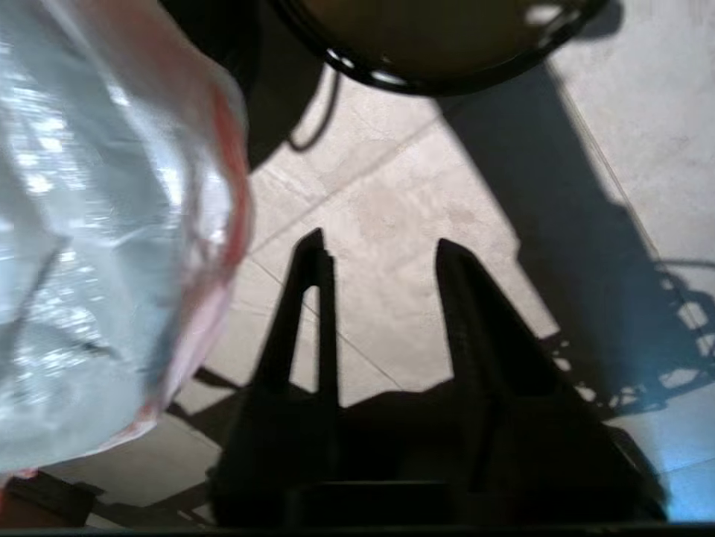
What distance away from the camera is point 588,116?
366mm

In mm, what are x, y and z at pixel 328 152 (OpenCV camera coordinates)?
(-25, -97, 403)

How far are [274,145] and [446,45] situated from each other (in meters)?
0.156

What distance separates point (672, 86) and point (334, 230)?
0.285 m

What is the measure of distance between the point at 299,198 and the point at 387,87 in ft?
0.421

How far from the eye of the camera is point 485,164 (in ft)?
1.298

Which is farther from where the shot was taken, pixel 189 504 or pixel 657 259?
pixel 189 504

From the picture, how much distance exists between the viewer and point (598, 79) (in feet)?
1.145

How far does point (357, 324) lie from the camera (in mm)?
519

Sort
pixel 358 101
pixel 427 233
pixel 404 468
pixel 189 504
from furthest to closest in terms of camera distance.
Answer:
pixel 189 504 > pixel 404 468 > pixel 427 233 > pixel 358 101

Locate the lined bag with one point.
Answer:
(36, 223)

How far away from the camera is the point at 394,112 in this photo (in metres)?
0.375

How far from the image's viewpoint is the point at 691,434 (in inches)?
23.80

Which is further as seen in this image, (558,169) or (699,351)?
(699,351)

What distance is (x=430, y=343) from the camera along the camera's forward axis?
532 millimetres

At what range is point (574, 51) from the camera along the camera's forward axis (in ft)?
1.109

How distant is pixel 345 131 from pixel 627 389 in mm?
443

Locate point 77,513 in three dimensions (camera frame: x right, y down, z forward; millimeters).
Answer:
(-464, 405, 780)
